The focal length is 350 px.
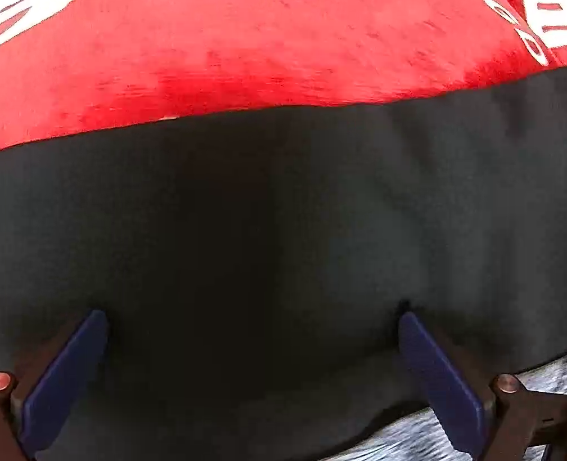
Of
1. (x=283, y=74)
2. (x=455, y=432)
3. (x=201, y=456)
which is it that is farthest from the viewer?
(x=283, y=74)

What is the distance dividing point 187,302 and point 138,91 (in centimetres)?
9.8

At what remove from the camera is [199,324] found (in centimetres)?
10.5

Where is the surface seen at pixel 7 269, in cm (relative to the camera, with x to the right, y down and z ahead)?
(-10.3, 1.7, 10.0)

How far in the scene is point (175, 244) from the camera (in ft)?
0.358

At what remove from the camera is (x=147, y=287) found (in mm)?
106

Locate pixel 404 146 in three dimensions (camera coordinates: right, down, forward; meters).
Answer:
(0.045, -0.030, 0.119)

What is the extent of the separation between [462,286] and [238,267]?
81 millimetres

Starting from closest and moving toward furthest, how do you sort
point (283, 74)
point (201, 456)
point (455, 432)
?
1. point (455, 432)
2. point (201, 456)
3. point (283, 74)

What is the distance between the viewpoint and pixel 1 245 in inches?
4.03

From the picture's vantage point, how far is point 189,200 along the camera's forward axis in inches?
4.42

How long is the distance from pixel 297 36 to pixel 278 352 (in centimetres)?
14.1

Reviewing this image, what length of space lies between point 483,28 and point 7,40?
0.322 meters

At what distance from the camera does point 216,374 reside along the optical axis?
0.103 metres

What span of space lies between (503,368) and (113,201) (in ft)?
0.524

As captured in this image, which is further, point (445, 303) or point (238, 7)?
point (238, 7)

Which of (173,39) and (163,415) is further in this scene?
(173,39)

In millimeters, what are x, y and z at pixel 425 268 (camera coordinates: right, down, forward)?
(50, 14, 114)

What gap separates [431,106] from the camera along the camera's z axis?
0.128 meters

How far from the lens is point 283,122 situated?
0.120m

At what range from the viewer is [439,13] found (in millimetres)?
167

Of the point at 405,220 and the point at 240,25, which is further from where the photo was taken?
the point at 240,25

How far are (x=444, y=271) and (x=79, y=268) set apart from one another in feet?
0.418
